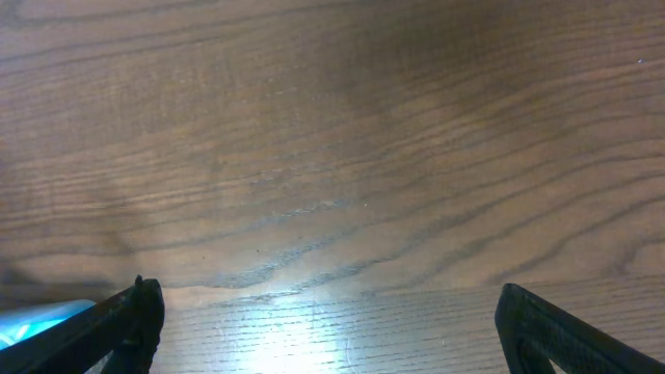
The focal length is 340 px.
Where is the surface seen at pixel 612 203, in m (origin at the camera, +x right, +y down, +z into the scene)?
(0.168, 0.010, 0.198)

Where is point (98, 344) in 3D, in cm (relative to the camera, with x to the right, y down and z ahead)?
(-4.8, 3.3, 7.0)

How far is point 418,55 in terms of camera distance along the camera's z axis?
0.703ft

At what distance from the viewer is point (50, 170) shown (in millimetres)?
261

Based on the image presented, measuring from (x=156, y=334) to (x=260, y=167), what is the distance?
150 mm

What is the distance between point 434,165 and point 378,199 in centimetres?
4.2

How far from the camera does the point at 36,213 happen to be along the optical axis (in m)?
0.264

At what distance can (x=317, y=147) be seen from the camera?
0.226 meters

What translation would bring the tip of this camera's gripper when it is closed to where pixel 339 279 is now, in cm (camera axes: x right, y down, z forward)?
(0.7, 2.8, 13.1)

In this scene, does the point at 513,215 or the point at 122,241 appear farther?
the point at 122,241

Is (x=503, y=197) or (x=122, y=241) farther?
(x=122, y=241)

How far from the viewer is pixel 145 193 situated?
248 millimetres

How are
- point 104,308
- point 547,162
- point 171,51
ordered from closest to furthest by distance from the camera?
point 104,308, point 547,162, point 171,51

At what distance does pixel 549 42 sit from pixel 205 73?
224mm

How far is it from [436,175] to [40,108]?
303 mm

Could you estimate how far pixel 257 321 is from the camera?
236 millimetres

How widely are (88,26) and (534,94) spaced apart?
317 millimetres

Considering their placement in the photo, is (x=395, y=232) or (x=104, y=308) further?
(x=395, y=232)

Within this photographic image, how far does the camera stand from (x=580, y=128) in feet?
0.655

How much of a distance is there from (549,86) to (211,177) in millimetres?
226

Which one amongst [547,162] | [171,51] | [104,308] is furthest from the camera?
[171,51]

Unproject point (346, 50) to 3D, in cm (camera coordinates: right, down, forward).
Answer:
(1.1, -8.9, 22.1)

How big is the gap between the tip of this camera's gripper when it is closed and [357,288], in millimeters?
134

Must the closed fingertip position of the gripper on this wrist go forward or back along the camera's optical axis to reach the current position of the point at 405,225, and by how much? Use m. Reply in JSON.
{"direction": "forward", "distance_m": 0.123}

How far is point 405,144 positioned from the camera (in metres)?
0.217

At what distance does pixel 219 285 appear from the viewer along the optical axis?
24.0 cm

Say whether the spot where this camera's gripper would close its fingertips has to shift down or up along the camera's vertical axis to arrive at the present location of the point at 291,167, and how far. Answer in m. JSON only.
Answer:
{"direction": "up", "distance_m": 0.047}
